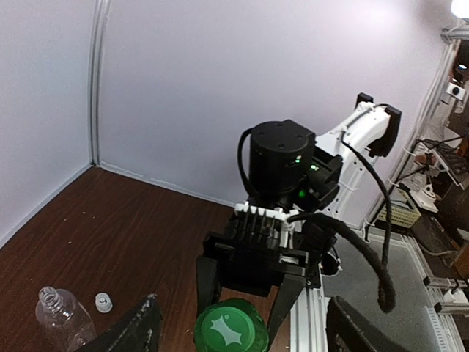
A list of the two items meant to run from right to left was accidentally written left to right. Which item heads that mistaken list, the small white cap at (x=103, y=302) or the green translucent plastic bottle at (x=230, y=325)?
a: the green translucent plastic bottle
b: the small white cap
b: the small white cap
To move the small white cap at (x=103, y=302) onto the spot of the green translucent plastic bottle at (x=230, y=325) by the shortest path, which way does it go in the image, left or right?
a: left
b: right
b: right
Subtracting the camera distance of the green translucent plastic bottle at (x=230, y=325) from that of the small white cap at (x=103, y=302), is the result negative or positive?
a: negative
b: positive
b: positive
